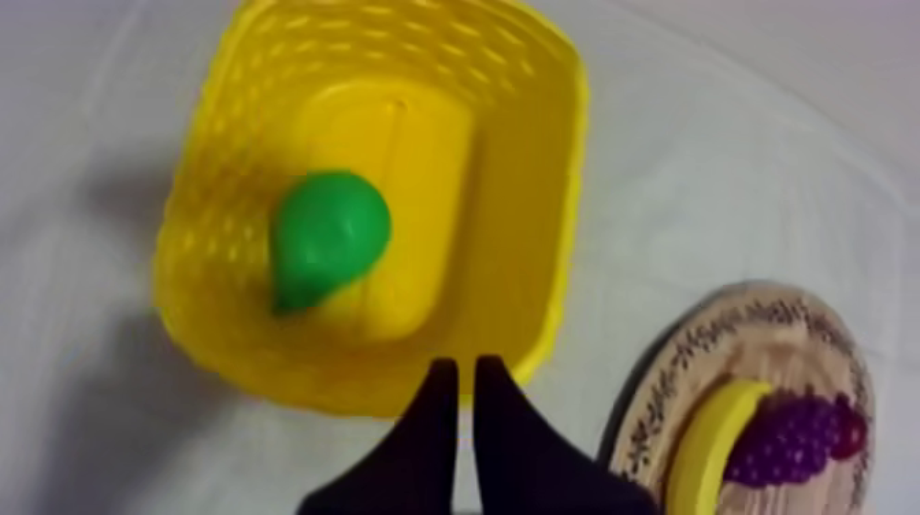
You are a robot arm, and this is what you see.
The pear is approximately 7.0 cm in width.
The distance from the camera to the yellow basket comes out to 26.4 cm.
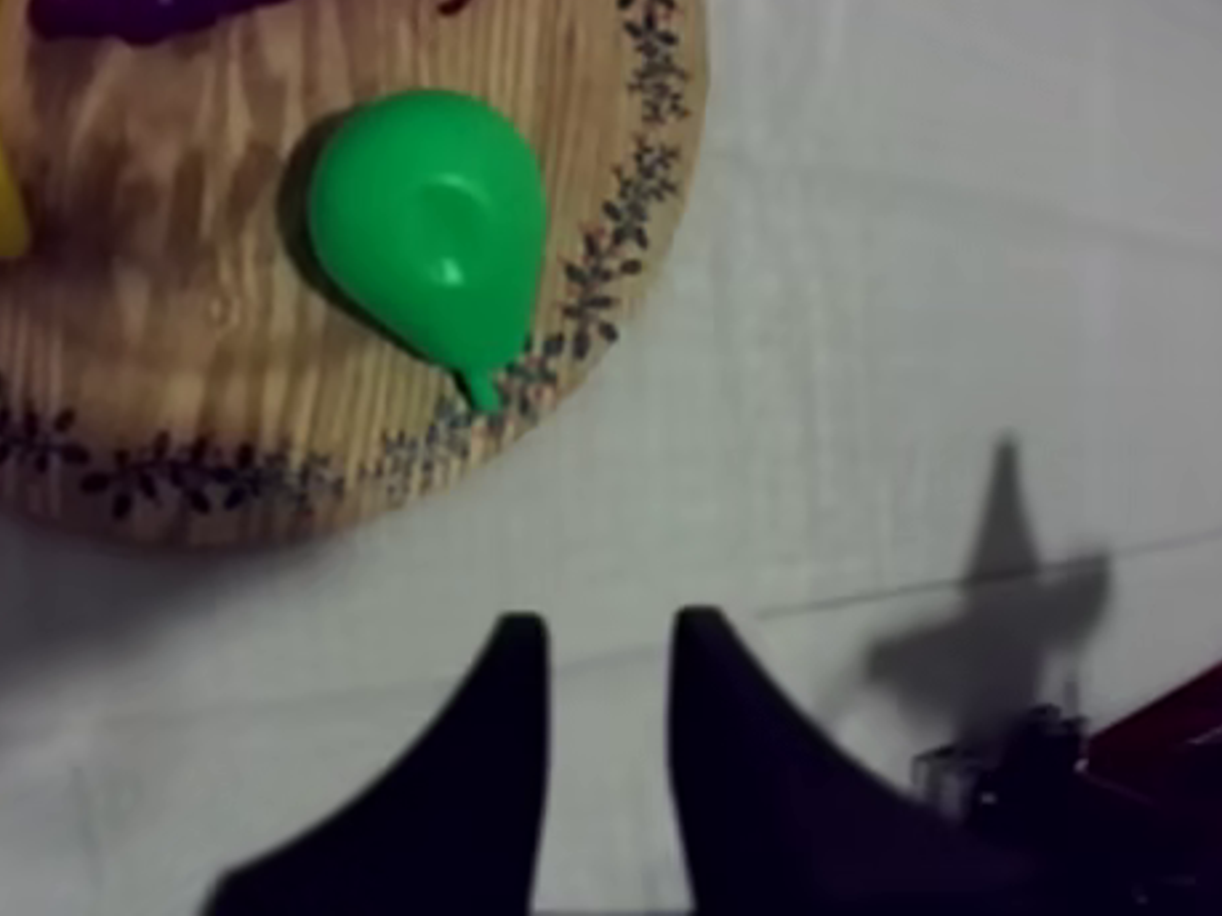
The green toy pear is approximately 7.6 cm in width.
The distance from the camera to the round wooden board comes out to 29.6 cm.
